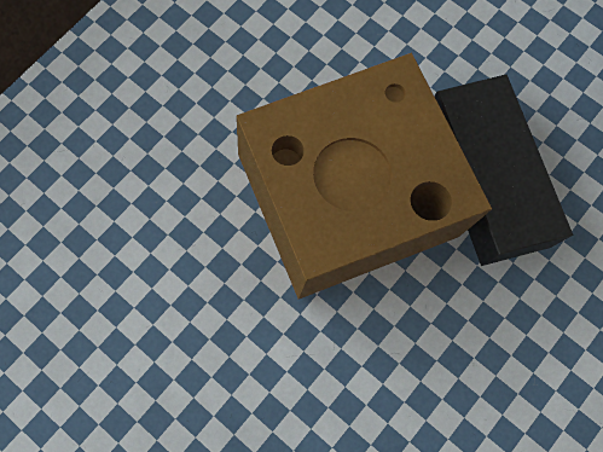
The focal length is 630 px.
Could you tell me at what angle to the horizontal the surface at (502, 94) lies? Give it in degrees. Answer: 0
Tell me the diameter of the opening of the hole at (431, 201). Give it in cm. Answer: 2.5
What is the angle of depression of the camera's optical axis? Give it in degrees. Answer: 73
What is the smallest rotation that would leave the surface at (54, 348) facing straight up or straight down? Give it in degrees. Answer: 0
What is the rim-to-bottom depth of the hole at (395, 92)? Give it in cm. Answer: 0.4
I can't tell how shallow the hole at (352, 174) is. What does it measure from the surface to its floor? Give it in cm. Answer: 0.4
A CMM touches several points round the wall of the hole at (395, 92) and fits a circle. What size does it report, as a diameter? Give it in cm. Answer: 1.3
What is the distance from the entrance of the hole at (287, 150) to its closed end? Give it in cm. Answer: 2.1
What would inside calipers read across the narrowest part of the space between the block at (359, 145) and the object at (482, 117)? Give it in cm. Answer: 0.7
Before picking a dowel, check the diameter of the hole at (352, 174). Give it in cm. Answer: 4.8
